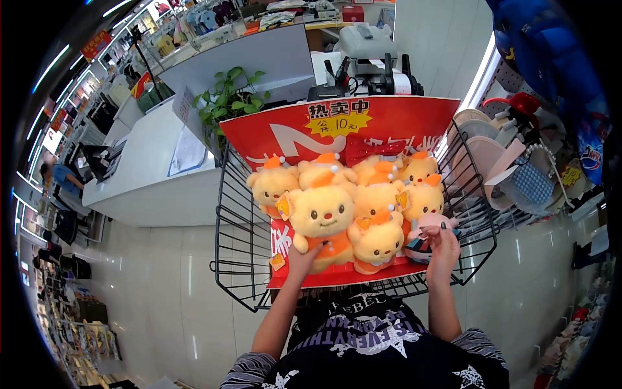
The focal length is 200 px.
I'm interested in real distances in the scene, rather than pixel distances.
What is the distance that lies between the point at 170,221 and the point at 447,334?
132.3 centimetres

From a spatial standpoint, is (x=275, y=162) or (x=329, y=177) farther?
(x=275, y=162)

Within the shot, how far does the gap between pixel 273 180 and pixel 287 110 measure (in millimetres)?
213

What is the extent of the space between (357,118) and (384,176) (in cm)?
17.9

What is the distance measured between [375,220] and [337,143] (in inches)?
9.85

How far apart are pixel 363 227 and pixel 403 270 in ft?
0.82

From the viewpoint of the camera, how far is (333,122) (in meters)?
0.42

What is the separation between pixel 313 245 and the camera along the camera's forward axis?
0.43 meters

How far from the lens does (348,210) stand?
0.43 m

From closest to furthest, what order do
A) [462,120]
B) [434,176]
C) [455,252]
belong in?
[455,252], [462,120], [434,176]

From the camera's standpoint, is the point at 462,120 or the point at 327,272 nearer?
the point at 462,120

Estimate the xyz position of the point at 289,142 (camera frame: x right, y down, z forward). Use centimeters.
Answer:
(-7.3, -15.7, 48.8)

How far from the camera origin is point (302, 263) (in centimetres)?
41.7

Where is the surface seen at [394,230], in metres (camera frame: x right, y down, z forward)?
(0.193, 0.066, 0.473)

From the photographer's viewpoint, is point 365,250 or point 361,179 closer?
point 365,250

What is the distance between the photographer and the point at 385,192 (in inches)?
20.10

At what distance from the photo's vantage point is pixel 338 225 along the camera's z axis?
16.97 inches

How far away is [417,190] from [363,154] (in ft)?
0.60

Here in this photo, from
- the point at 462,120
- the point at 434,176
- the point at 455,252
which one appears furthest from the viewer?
the point at 434,176

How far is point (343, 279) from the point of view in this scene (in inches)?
22.91

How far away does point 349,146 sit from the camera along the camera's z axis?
49.8cm

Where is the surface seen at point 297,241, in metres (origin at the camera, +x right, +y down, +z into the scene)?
(-0.043, 0.080, 0.425)

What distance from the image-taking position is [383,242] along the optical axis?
46.6 centimetres
